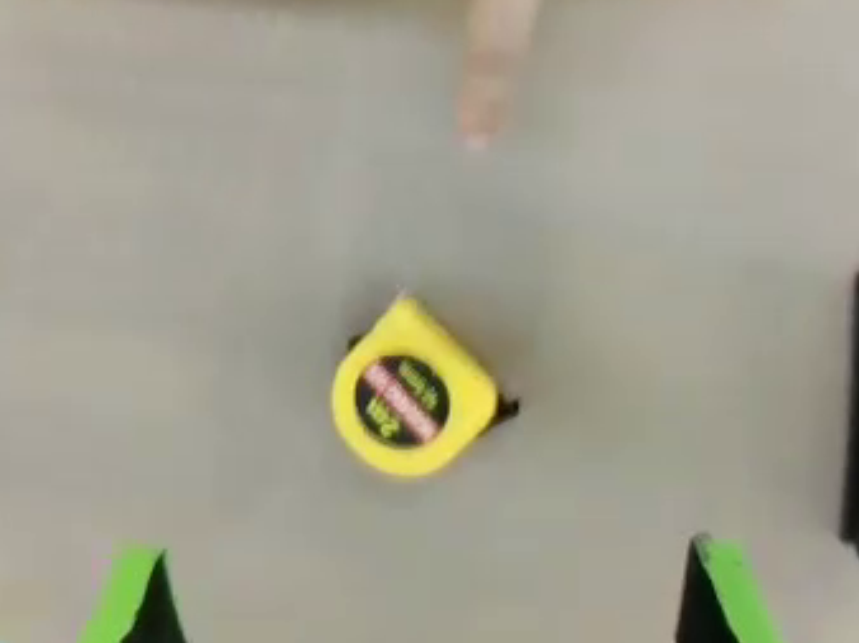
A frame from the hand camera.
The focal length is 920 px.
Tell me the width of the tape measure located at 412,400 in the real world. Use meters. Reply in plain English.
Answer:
From the image, the width of the tape measure located at 412,400 is estimated at 0.059 m.
